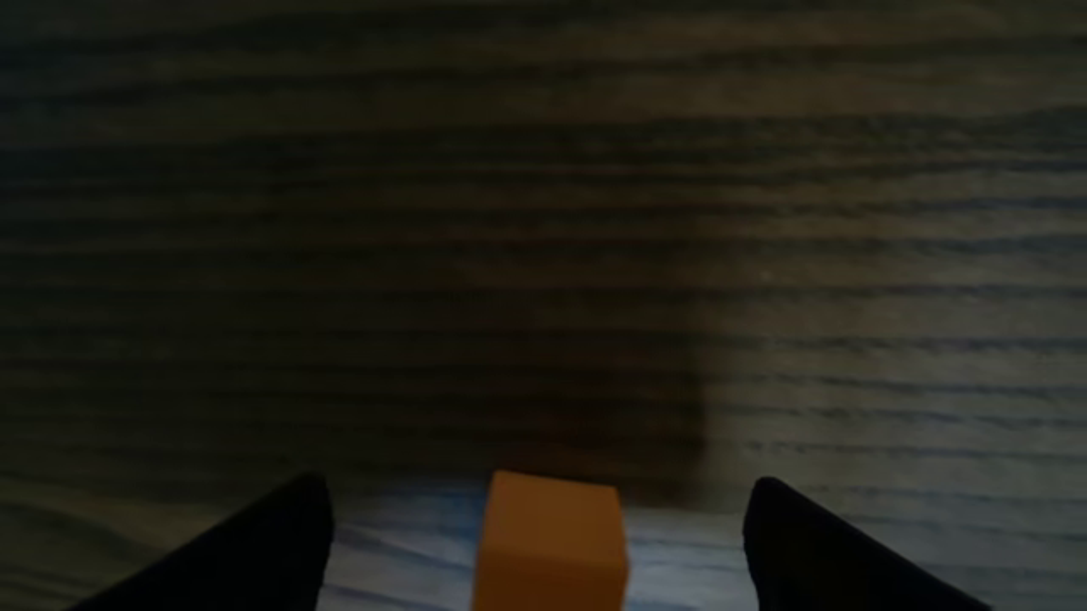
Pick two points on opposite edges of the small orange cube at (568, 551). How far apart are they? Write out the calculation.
Real size ≈ 2.4 cm
Edges: (481, 539), (627, 560)
Apparent size = √((627 − 481)² + (560 − 539)²) = 148 px
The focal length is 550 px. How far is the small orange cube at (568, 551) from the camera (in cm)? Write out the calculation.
Depth = focal length × real size / apparent size = 550 × 2.4 / 148 = 8.9 cm
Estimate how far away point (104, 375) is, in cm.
11.4
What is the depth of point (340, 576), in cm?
12.2
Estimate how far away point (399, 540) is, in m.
0.120
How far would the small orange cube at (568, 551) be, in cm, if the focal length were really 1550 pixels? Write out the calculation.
Depth = focal length × real size / apparent size = 1550 × 2.4 / 148 = 25.1 cm
